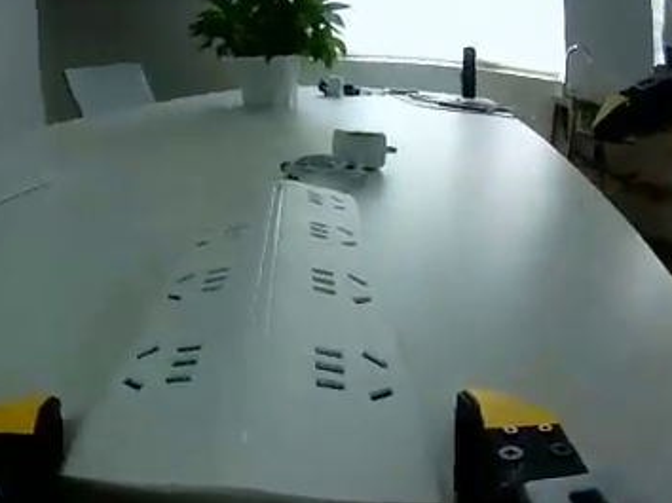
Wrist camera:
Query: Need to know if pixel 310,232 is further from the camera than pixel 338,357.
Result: Yes.
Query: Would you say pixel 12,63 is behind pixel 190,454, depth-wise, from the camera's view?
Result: Yes.
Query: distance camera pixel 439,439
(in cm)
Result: Measured from the camera, pixel 439,439 is 11.9 cm away.
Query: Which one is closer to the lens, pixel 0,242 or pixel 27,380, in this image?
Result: Of pixel 0,242 and pixel 27,380, the shallower in depth is pixel 27,380.
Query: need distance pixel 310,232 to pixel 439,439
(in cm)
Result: Pixel 439,439 lies at a distance from pixel 310,232 of about 10.7 cm.
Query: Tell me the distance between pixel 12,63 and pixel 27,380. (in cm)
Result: The real-world distance between pixel 12,63 and pixel 27,380 is approximately 268.9 cm.
